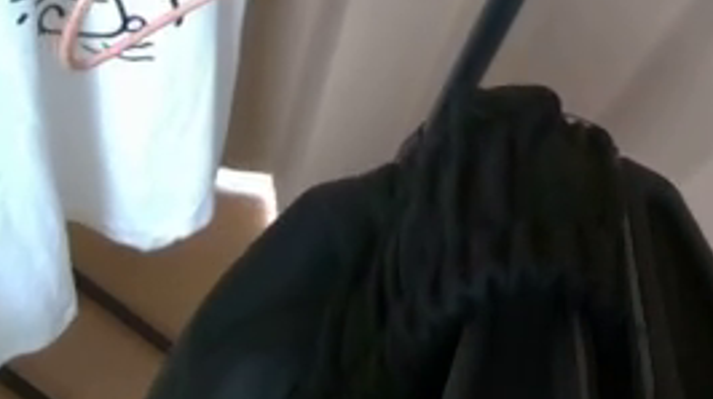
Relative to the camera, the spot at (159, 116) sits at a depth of 0.834 meters.
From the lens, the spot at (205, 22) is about 0.741 meters away.
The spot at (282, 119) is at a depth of 1.306 meters.
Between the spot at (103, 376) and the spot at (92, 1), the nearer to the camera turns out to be the spot at (92, 1).
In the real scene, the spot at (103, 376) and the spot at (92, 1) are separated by 0.683 meters, point to point.
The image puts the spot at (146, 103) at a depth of 0.823 meters.
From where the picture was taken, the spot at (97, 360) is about 1.282 meters away.
